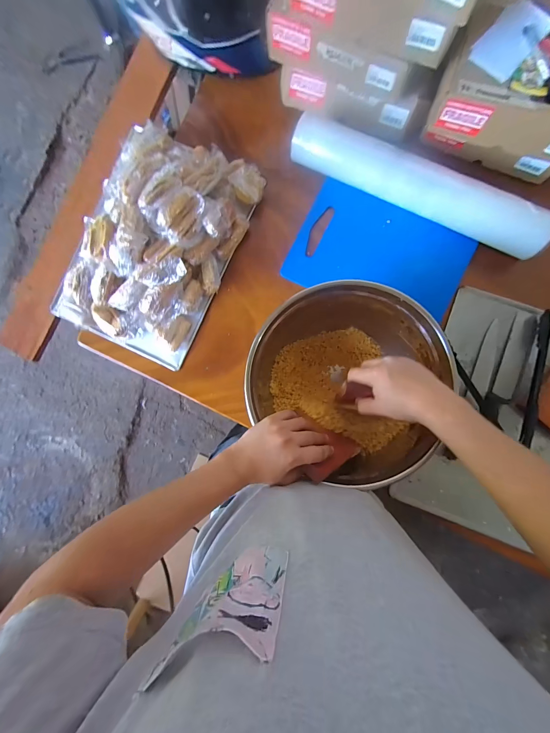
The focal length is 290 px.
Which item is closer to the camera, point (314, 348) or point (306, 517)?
point (306, 517)

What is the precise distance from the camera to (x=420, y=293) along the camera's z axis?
1.976 ft

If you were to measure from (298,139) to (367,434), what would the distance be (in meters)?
0.571

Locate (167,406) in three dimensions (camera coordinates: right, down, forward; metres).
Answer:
(-0.517, 0.195, 1.387)

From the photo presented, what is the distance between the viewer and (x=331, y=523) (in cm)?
30.7

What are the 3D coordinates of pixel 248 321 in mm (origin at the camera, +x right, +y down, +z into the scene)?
(-57, -96, 619)

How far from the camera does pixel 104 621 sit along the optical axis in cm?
25.0

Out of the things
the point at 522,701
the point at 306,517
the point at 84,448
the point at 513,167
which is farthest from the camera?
the point at 84,448

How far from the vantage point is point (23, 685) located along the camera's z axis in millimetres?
192

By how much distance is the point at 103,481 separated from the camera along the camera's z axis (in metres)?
1.344

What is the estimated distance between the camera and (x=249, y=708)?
159mm

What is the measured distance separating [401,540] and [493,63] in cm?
72.7

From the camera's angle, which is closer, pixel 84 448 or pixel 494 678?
pixel 494 678

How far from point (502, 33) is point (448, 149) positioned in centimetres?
15.8

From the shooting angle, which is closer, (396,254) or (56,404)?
(396,254)

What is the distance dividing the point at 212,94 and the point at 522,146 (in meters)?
0.644

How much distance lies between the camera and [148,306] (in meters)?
0.576

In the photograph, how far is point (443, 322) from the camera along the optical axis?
590mm

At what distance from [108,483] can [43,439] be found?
1.269 feet

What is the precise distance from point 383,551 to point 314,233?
1.861 ft

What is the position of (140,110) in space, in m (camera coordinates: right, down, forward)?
(-0.313, -0.596, 0.671)

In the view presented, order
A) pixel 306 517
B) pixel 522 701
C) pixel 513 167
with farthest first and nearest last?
pixel 513 167
pixel 306 517
pixel 522 701

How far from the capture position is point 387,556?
0.910ft
